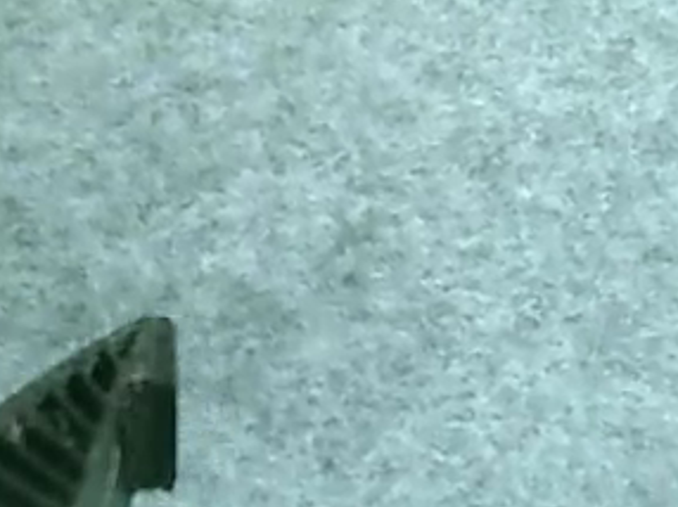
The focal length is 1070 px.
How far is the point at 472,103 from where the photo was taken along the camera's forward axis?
0.175 metres

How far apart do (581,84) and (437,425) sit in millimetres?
61

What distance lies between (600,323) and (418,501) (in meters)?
0.040

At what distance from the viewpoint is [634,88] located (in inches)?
7.17

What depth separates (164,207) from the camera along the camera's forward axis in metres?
0.163

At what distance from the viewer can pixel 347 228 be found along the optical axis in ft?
0.551

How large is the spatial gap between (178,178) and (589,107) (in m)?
0.069

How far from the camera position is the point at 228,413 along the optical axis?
161 mm

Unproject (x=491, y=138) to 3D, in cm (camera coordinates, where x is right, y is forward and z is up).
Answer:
(2.5, 17.5, 1.9)

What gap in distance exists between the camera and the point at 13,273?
158 mm

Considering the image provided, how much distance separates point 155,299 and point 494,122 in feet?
0.204

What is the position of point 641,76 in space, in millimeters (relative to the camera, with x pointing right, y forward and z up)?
(51, 183, 30)

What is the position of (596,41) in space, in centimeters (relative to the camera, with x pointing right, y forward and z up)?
(4.4, 18.2, 3.6)

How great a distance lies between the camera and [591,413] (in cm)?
17.3

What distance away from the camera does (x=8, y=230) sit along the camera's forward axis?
0.523 ft

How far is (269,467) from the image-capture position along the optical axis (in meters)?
0.162

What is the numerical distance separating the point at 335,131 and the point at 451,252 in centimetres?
2.6
